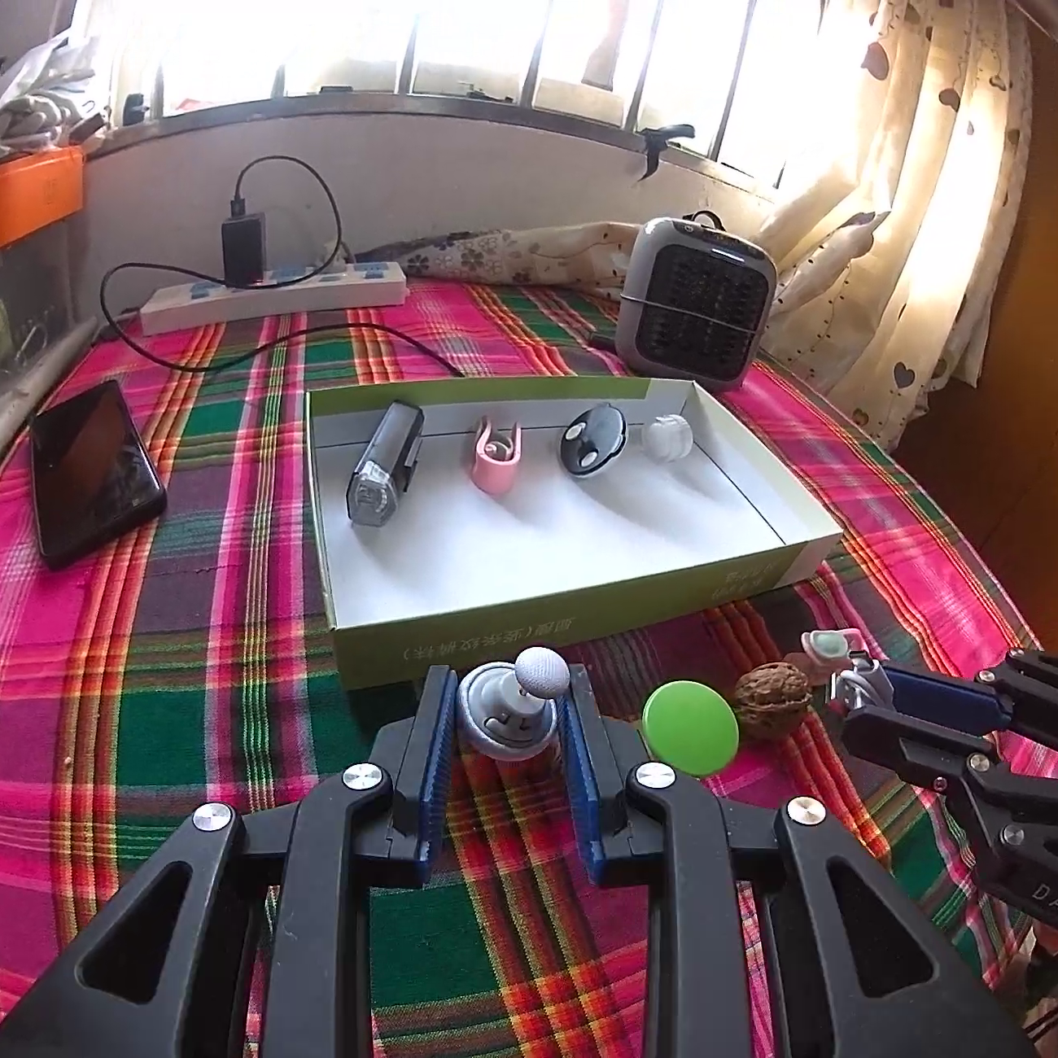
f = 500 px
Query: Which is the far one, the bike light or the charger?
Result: It's the charger.
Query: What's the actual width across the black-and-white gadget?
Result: About 4.2 centimetres across.
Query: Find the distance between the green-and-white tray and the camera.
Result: That's 17.1 centimetres.
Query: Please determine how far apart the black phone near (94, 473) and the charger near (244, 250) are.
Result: Roughly 26.9 centimetres.
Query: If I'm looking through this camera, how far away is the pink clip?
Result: It's 24.8 centimetres away.
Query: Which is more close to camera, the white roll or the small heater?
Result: It looks like the white roll is nearer.
